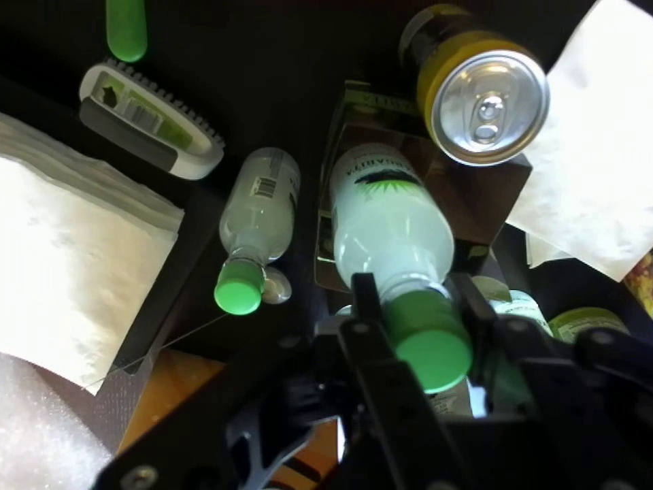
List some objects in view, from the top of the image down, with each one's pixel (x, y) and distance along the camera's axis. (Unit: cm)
1. green plastic object: [126, 27]; 27.3 cm
2. yellow beverage can: [482, 97]; 23.1 cm
3. white green brush: [129, 109]; 34.5 cm
4. brown cardboard box: [476, 202]; 29.8 cm
5. clear plastic container: [386, 225]; 19.4 cm
6. clear plastic container: [256, 228]; 31.2 cm
7. green plastic object: [238, 290]; 26.9 cm
8. green plastic object: [425, 331]; 13.7 cm

